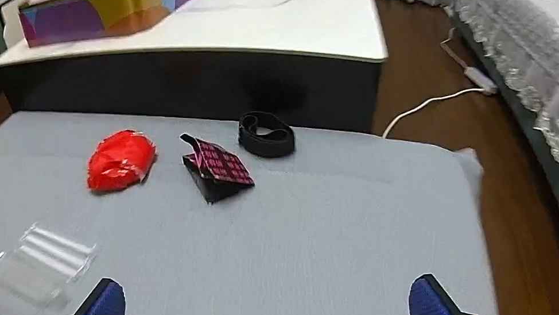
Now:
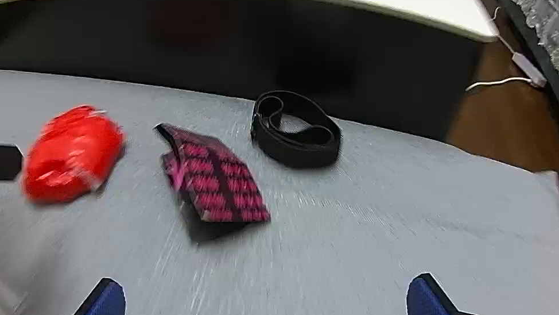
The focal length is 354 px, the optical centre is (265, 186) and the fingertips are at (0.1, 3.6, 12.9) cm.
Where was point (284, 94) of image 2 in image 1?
[257, 113]
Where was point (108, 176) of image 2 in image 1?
[149, 171]
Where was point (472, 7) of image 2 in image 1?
[374, 42]
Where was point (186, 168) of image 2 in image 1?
[202, 155]
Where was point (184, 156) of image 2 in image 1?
[201, 148]
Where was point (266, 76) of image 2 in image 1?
[243, 104]
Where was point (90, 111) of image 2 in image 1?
[132, 132]
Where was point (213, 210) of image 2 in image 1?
[221, 176]
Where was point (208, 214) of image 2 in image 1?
[219, 179]
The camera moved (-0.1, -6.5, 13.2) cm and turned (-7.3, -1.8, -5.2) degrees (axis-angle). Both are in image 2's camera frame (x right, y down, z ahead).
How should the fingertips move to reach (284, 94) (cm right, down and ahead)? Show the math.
In image 1: (257, 113)
Lens distortion: small
Without the rotation = (257, 113) rotated by (7.3, 1.8, 5.2) degrees = (277, 65)
Shift in y = 65 - 94 = -29 px
Pixels from centre = 65 - 186 = -121 px
Depth = (focal length * move down - pixels from centre * move ahead) / shift = (354 * (-6.5) - (-121) * 13.2) / (-29) = (-2301 - (-1597.2)) / (-29) = -703.8 / (-29) = 24.3 cm
Right of the camera = (x - centre x) * depth / focal length = (284 - 265) * 24.3 / 354 = 1.3 cm
Down from the camera = (y - centre y) * depth / focal length = (94 - 186) * 24.3 / 354 = -6.3 cm
From the fingertips = (right, down, depth) - fingertips = (1.3, -6.3, 24.3) - (0.1, 3.6, 12.9) = (1.2, -9.9, 11.4) cm
Would the fingertips close on that exact spot? no
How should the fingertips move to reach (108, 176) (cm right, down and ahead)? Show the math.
In image 1: (149, 171)
Lens distortion: large, but it has little effect on this depth
Without the rotation = (149, 171) rotated by (7.3, 1.8, 5.2) degrees = (163, 116)
Shift in y = 116 - 176 = -60 px
Pixels from centre = 116 - 186 = -70 px
Depth = (focal length * move down - pixels from centre * move ahead) / shift = (354 * (-6.5) - (-70) * 13.2) / (-60) = (-2301 - (-924)) / (-60) = -1377 / (-60) = 22.9 cm
Right of the camera: about -11.0 cm
Down from the camera: about -0.7 cm
From the fingertips = (right, down, depth) - fingertips = (-11.0, -0.7, 22.9) - (0.1, 3.6, 12.9) = (-11.1, -4.3, 10.0) cm
Would the fingertips close on that exact spot? no
